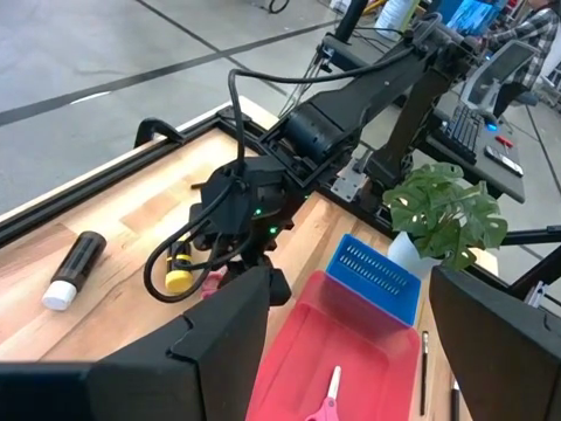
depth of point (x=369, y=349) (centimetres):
56
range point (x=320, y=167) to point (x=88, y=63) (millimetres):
2509
